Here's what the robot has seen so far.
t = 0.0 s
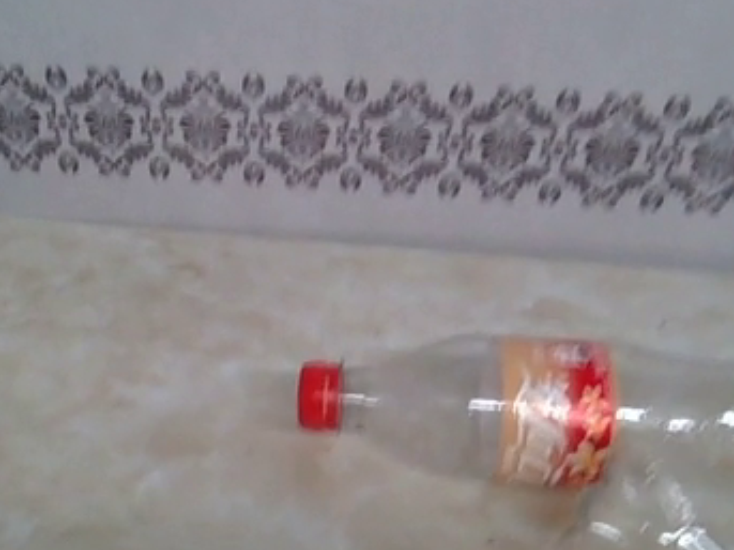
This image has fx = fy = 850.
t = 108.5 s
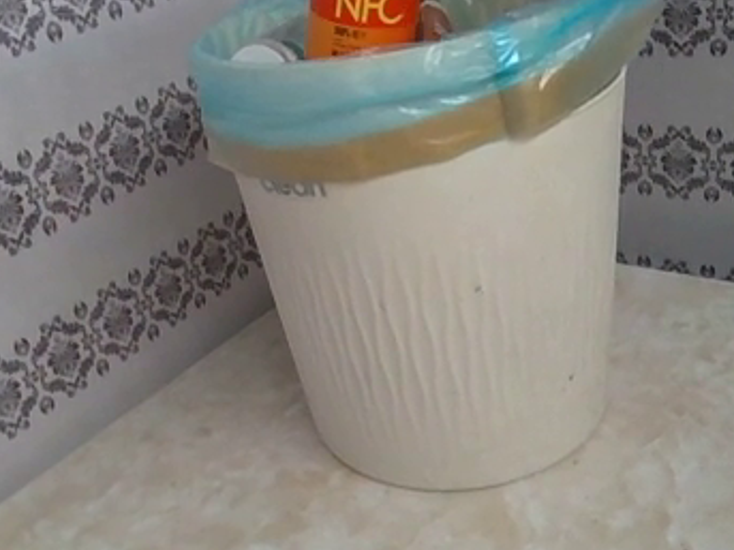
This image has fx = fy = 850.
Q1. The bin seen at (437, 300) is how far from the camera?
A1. 497 millimeters

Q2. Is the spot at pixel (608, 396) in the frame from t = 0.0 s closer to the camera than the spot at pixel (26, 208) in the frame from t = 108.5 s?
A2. Yes

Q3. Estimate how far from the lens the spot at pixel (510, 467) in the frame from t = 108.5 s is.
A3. 563 millimeters

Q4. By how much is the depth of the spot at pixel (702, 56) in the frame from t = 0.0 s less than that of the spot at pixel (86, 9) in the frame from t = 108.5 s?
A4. 159 millimeters

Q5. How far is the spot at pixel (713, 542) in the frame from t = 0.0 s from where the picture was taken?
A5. 352 millimeters

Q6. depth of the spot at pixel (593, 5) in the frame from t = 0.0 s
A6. 465 millimeters

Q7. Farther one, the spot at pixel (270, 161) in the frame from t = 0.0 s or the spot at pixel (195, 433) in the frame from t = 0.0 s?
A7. The spot at pixel (270, 161) in the frame from t = 0.0 s

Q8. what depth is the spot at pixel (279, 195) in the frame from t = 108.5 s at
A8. 494 millimeters

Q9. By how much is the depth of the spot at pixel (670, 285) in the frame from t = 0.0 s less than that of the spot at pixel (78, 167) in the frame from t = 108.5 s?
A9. 130 millimeters

